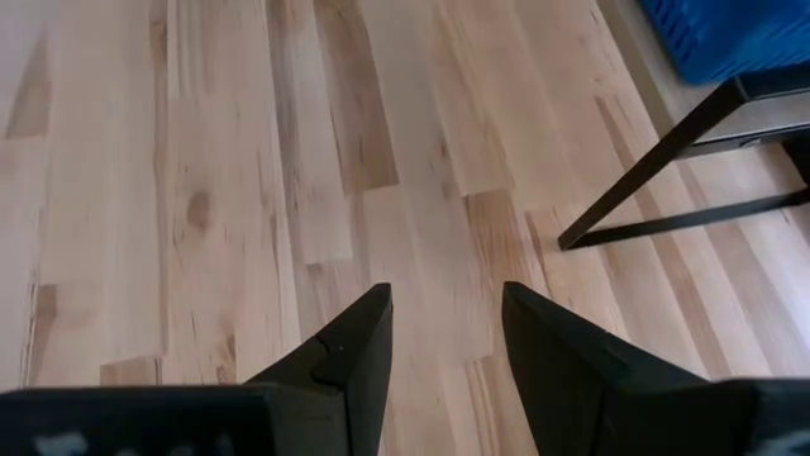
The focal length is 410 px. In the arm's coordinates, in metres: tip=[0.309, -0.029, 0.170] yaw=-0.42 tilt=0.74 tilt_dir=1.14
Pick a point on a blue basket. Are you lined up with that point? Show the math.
Blue basket: pixel (729, 37)
Where the gripper would land if lowered straight down: (429, 358)
Gap right in the image: about 0.108 m
Gap up in the image: about 0.101 m
Image right, in the arm's axes = (cos(yaw), sin(yaw)) = (cos(-0.42), sin(-0.42)) = (0.913, -0.408)
Image up, in the arm's axes = (-sin(yaw), cos(yaw)) = (0.408, 0.913)
Move = gap right * image right + gap up * image up = 0.108 * (0.913, -0.408) + 0.101 * (0.408, 0.913) = (0.140, 0.048) m
New position = tip + move = (0.309, -0.029) + (0.140, 0.048) = (0.449, 0.019) m
Distance to move = sqrt(0.140^2 + 0.048^2) = 0.148 m
Lined up (within 0.02 m)? 0.148 >= 0.02, so no
